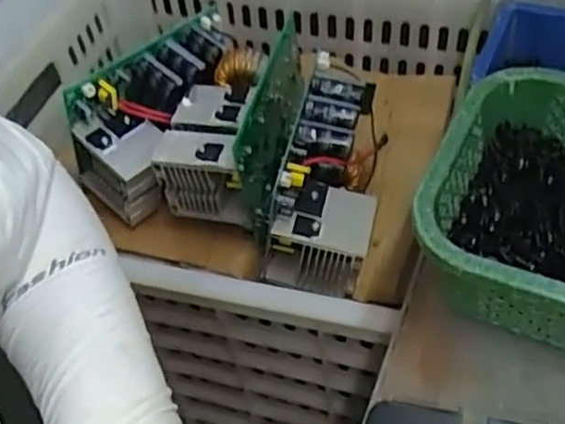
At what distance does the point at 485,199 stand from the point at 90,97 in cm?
31.8

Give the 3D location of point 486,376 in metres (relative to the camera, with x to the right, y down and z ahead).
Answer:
(0.109, 0.088, 0.377)

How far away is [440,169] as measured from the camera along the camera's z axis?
364mm

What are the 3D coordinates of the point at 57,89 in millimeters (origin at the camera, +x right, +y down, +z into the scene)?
(-266, -145, 824)

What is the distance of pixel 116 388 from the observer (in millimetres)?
326

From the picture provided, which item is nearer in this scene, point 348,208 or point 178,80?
point 348,208

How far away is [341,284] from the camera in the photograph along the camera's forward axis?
0.53 meters

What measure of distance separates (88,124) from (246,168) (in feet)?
0.46

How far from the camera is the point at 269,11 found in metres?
0.85

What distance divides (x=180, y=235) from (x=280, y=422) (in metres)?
0.24

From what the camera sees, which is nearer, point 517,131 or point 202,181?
point 517,131

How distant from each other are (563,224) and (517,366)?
86mm

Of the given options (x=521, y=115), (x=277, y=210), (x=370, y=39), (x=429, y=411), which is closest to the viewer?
(x=429, y=411)

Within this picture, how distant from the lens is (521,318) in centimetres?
36.4

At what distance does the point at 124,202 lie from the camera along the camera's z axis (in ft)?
1.89

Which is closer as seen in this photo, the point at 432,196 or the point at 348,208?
the point at 432,196

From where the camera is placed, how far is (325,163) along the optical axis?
20.65 inches

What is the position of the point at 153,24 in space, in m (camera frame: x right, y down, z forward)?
(-0.165, -0.238, 0.887)

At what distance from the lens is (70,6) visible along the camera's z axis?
849 millimetres

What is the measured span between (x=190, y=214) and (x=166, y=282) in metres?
0.06

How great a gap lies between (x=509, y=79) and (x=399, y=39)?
0.44 m

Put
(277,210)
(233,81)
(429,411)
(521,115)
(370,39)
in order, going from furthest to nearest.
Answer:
(370,39)
(233,81)
(277,210)
(521,115)
(429,411)

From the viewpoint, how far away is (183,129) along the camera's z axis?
549mm
